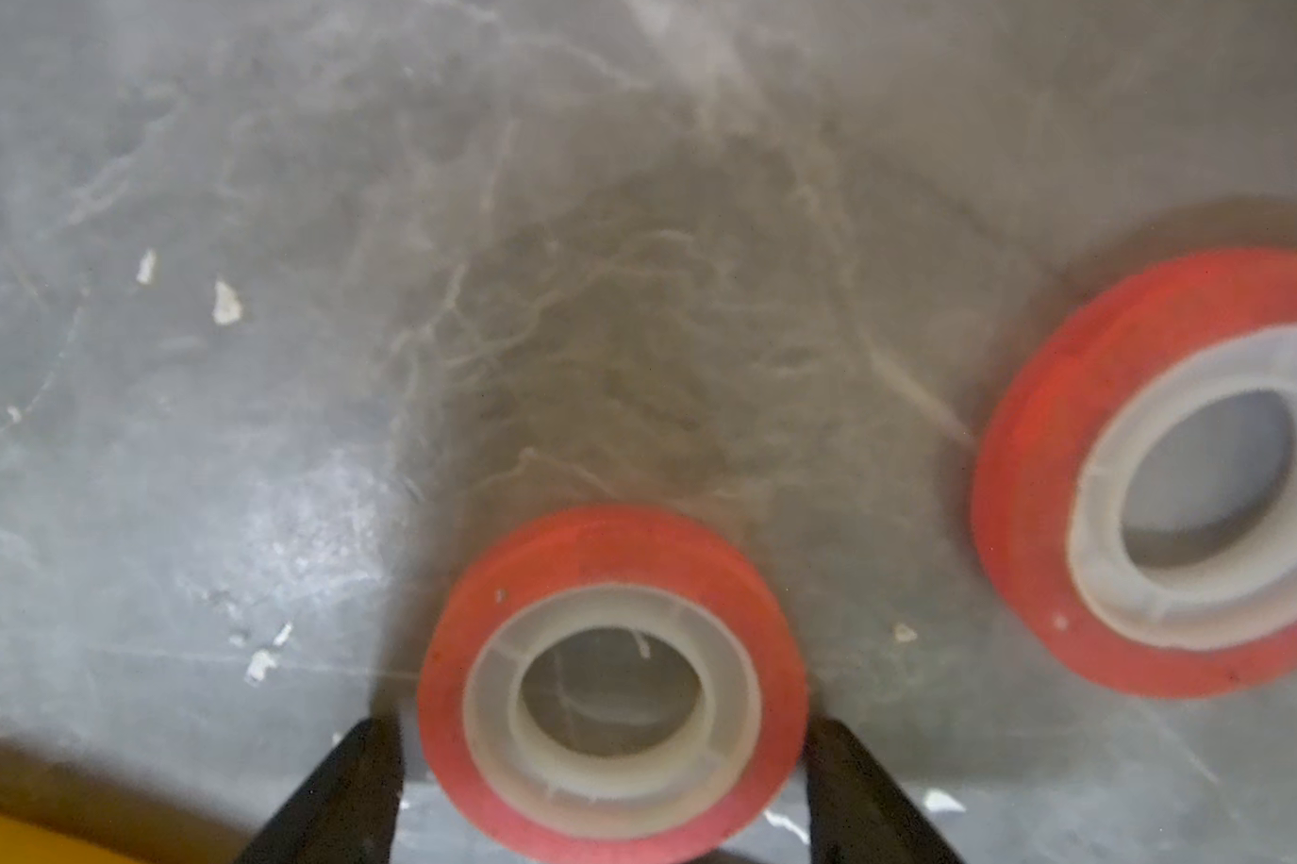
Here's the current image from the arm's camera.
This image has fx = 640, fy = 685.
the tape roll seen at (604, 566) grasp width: 2.1 in
